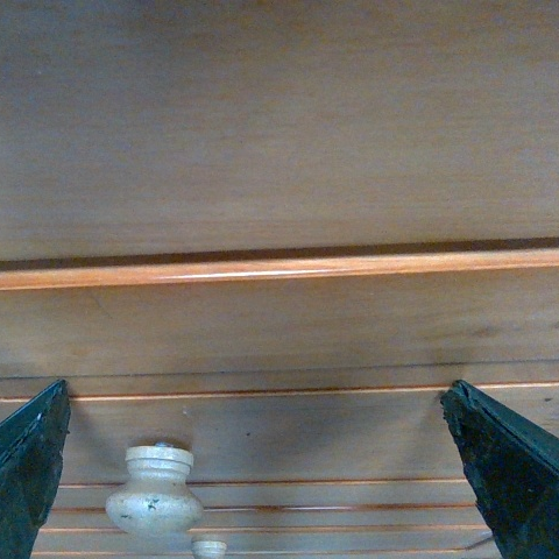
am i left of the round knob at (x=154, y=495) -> no
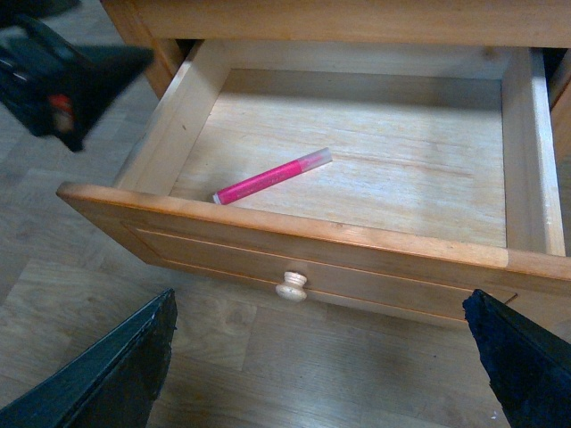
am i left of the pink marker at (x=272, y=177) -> no
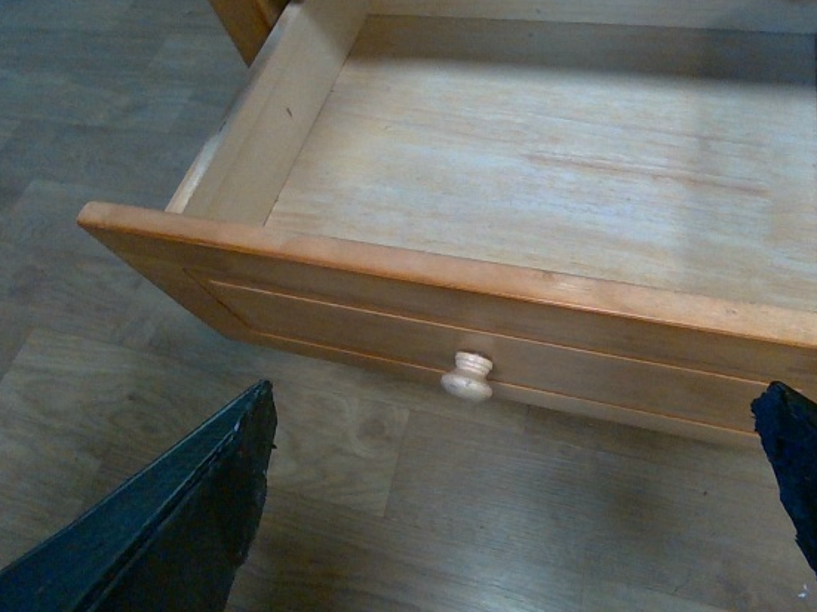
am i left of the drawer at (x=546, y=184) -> yes
